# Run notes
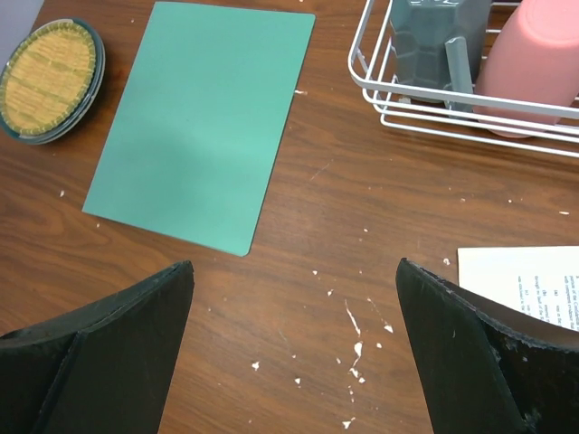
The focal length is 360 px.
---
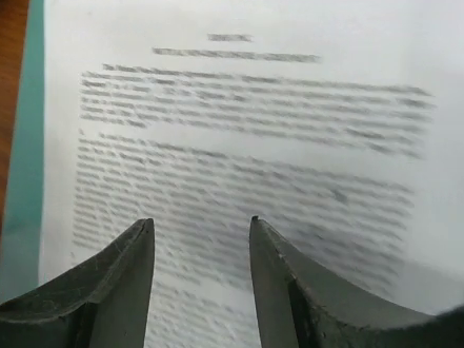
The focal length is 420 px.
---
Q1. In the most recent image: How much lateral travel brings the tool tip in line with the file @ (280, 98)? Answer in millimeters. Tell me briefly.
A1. My estimate is 32 millimetres right.

